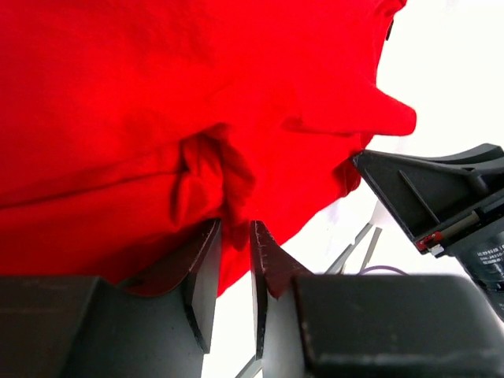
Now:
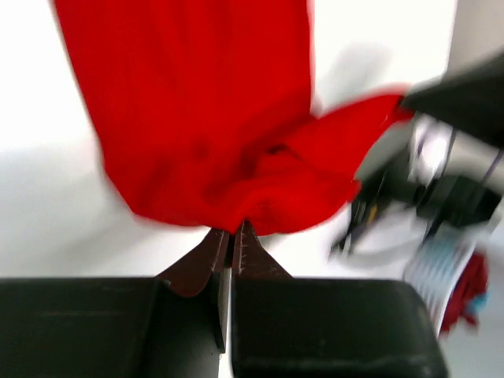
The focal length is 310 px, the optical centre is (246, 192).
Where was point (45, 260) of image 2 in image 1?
out of view
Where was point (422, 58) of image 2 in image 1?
[363, 204]
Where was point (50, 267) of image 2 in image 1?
out of view
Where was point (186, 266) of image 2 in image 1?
on the gripper
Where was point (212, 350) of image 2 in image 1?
on the gripper
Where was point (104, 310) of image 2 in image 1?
on the gripper
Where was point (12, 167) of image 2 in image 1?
out of view
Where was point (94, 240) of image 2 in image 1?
out of view
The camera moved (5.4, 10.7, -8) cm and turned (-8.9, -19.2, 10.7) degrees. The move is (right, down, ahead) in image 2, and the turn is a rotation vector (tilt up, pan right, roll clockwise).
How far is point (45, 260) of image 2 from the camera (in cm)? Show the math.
Same point in image 1: out of view, so can't triangulate
Estimated depth ≈ 19.4 cm
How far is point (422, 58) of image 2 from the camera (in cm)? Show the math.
Same point in image 1: (363, 204)
Lens distortion: small
Corrected for the turn = (363, 204) rotated by (8.9, 19.2, -10.7) degrees = (502, 114)
Disparity in x = 502 - 422 = 80 px
Pixels from centre = 502 - 246 = 256 px
Depth = (focal length * move right - pixels from centre * move ahead) / disparity = (310 * 5.4 - 256 * (-8)) / 80 = (1674 - (-2048)) / 80 = 3722 / 80 = 46.5 cm
